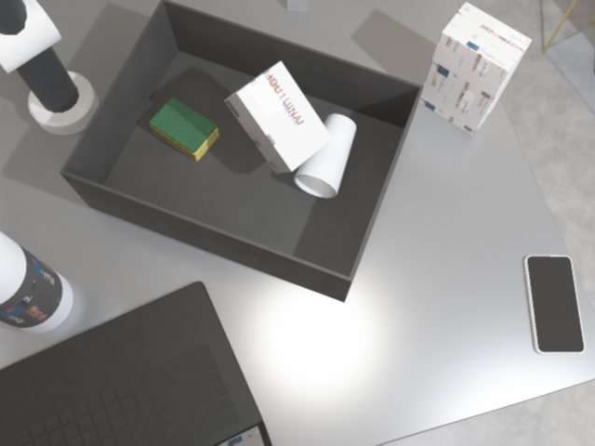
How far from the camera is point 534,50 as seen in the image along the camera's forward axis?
195.0cm

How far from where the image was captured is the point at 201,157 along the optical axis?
93.2 centimetres

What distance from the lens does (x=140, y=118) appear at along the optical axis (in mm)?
956

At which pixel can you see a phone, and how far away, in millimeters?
(554, 305), 845 millimeters

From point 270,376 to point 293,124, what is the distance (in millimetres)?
338

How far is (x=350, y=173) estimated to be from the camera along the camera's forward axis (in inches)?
36.32

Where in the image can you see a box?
[279,119]

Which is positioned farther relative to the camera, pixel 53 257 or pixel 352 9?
pixel 352 9

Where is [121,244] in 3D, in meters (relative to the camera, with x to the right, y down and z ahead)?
(-0.254, 0.031, 0.887)

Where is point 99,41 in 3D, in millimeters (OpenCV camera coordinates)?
(-323, -298, 1010)

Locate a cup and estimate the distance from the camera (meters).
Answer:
[327, 160], 0.856 meters

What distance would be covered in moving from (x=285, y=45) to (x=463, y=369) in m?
0.517

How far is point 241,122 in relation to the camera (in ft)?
2.736

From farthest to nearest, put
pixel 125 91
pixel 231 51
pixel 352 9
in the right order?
pixel 352 9, pixel 231 51, pixel 125 91

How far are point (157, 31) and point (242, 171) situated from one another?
0.786 ft

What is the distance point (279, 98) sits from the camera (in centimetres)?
79.1

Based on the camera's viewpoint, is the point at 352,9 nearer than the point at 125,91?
No

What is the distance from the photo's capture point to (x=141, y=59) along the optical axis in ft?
2.923

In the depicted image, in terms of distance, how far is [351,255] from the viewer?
877 millimetres

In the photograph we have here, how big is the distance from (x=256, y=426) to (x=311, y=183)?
0.351 m

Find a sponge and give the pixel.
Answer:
[184,128]
